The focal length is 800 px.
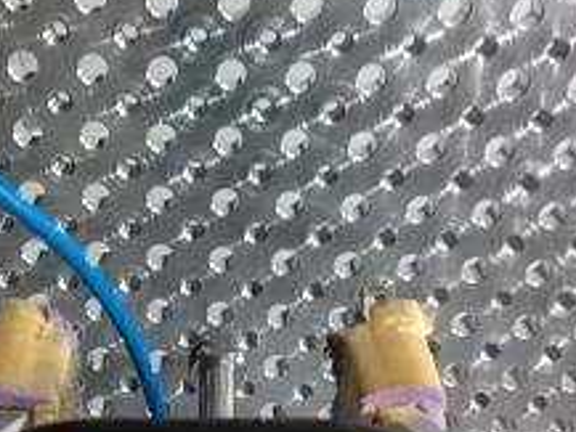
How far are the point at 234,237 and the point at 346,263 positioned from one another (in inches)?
1.46

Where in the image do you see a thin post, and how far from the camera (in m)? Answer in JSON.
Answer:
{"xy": [211, 377], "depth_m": 0.257}

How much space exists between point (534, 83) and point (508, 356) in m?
0.093

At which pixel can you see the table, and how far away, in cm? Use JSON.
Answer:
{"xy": [495, 75], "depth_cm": 23.4}

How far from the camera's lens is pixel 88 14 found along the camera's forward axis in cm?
21.8

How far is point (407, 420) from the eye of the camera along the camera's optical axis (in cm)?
11.9

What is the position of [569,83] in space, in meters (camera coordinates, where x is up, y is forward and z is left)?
(0.038, 0.237, -0.079)

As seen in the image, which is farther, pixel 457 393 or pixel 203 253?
pixel 457 393

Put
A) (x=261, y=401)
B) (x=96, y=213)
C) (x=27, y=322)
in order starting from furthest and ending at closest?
(x=261, y=401) > (x=96, y=213) > (x=27, y=322)

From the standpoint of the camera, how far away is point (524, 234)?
25.7 centimetres

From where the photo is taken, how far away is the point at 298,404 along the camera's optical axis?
278mm

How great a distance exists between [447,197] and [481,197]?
1.0 centimetres

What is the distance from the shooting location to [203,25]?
0.728 ft

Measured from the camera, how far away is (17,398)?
0.113 meters

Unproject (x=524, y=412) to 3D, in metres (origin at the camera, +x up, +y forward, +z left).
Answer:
(-0.067, 0.285, -0.080)

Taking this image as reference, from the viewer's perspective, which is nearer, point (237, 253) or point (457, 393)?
point (237, 253)

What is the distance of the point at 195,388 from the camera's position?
272 mm

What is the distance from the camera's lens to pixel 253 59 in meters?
0.227

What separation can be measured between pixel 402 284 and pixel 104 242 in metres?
0.096
